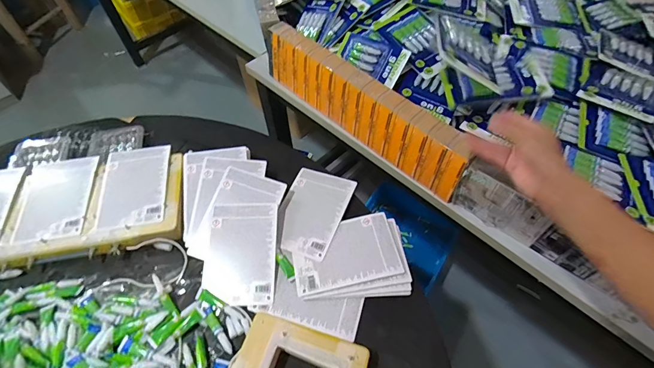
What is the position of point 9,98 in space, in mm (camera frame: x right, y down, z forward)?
(-1760, -473, 1982)

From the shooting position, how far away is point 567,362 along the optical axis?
44.37 inches

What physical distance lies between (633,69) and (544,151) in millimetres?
432

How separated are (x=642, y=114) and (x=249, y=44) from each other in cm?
85.7

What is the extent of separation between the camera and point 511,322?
1214mm

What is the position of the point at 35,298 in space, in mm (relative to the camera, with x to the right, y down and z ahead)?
(-454, 178, 557)

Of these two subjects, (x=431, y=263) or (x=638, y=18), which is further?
(x=431, y=263)

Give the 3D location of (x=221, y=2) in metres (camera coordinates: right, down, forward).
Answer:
(-0.327, -0.561, 1.108)

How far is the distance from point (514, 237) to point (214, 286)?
19.60 inches

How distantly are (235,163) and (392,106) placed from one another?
0.996ft

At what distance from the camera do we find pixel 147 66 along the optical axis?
218.7 centimetres

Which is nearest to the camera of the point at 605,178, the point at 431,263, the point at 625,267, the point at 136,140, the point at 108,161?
the point at 625,267

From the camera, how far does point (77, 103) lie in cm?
201.9

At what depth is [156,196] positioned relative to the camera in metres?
0.626

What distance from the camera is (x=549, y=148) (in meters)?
0.433

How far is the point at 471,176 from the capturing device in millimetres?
572

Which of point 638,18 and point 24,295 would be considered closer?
point 24,295

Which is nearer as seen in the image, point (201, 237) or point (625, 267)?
point (625, 267)

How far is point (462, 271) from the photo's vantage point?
4.261 feet

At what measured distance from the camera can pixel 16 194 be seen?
25.48 inches

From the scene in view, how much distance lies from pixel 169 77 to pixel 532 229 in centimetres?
214.0

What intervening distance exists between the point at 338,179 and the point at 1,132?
225.5 centimetres

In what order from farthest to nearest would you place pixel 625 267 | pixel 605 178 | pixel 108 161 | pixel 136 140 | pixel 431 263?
pixel 431 263
pixel 136 140
pixel 108 161
pixel 605 178
pixel 625 267
